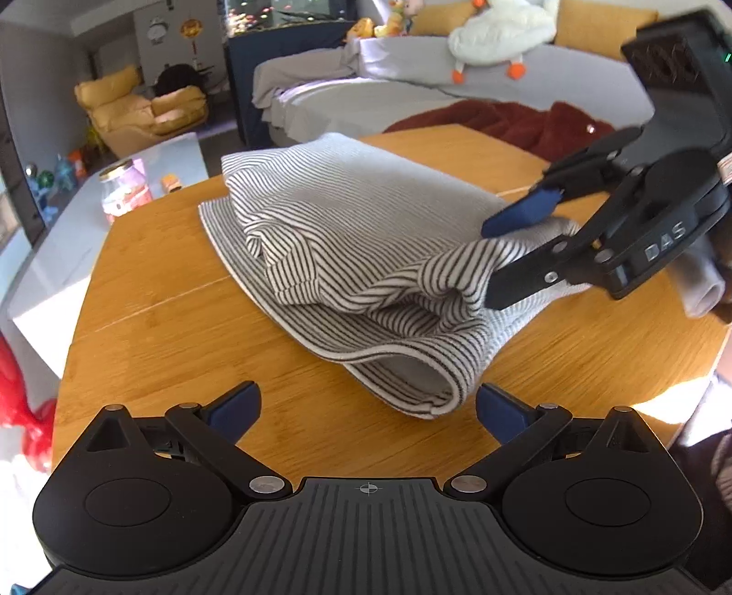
From the camera's viewpoint, is the surface at <398, 163> closer in than the surface at <274, 117>? Write 1 for yes and 0 for no.
1
Compute the depth of the surface at <127, 227> in camera coordinates. Report lengths in centimetres.
35.7 centimetres
How much is the distance from the surface at <127, 227> to the surface at <234, 466> in centimetres?
42.7 centimetres
For this image, determine the depth of the surface at <193, 166>. Report lengths in centimetres.
87.6 centimetres
the surface at <137, 63> or the surface at <234, 466> nearer to camera
the surface at <234, 466>
Estimate the distance that separates the surface at <193, 166> and the surface at <250, 162>. Report lengths in centimetres.
74.8 centimetres
How distant is the surface at <274, 117> from the surface at <137, 63> in centimetres?
474.4 centimetres
